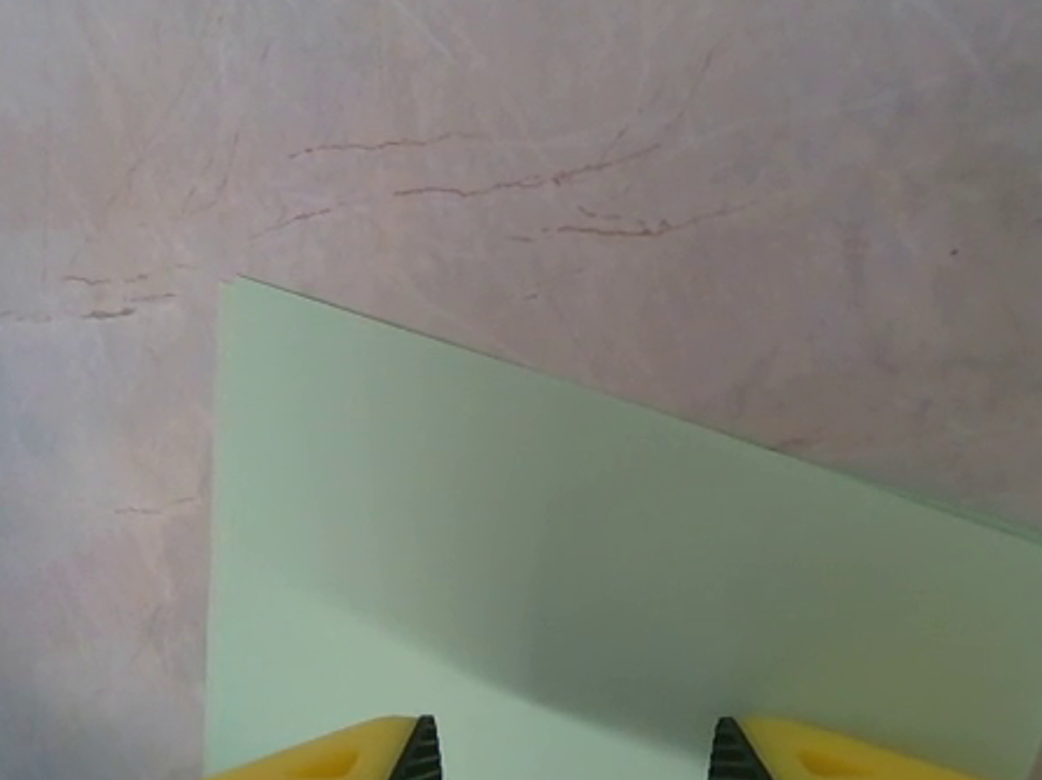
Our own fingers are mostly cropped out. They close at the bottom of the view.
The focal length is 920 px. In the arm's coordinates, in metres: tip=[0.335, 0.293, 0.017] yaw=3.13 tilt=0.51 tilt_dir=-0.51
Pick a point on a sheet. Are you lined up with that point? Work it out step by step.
Sheet: at (601, 556)
Where the gripper would land: (605, 730)
Gap right in the picture ≈ 0.000 m
Gap up in the picture ≈ 0.020 m
Picture right, in the arm's axes = (cos(yaw), sin(yaw)) = (cos(3.13), sin(3.13)) = (-1.000, 0.012)
Picture up, in the arm's axes = (-sin(yaw), cos(yaw)) = (-0.012, -1.000)
Move = gap right * picture right + gap up * picture up = 0.000 * (-1.000, 0.012) + 0.020 * (-0.012, -1.000) = (0.000, -0.020) m
Target = tip + move = (0.335, 0.293) + (0.000, -0.020) = (0.335, 0.273) m
Distance to move = sqrt(0.000^2 + (-0.020)^2) = 0.02000 m
Lined up (within 0.02 m)? 0.02000 >= 0.02, so no
